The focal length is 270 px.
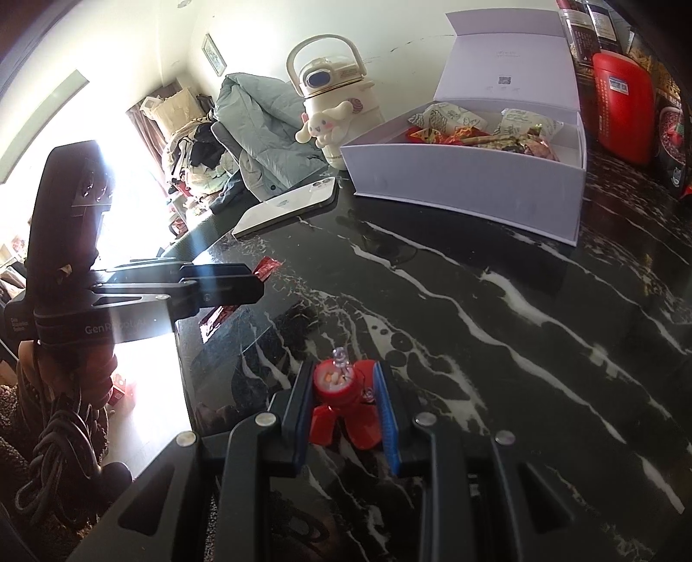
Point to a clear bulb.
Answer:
(340, 356)

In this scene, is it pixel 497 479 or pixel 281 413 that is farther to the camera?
pixel 281 413

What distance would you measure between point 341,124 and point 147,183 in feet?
11.984

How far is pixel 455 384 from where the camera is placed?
0.383 feet

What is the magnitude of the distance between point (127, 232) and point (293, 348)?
398.8 centimetres

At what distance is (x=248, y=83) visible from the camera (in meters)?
0.662

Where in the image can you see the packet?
[268,267]

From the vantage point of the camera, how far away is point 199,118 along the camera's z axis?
6.224ft

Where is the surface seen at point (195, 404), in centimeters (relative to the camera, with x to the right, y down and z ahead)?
(-11.2, 8.0, 16.7)

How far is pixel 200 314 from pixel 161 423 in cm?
11.5

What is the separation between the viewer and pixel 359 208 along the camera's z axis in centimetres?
25.9

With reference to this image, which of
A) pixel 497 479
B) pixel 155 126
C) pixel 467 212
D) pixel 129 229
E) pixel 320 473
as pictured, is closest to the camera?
pixel 497 479

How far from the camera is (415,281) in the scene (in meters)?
0.169

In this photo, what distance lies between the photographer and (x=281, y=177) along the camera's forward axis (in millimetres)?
738

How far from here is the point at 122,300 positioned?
0.095m

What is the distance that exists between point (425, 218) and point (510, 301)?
10.7 cm

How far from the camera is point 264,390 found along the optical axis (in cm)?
15.5

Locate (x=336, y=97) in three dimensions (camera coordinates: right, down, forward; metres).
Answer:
(-0.009, -0.237, 0.247)

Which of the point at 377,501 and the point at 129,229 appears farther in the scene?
the point at 129,229
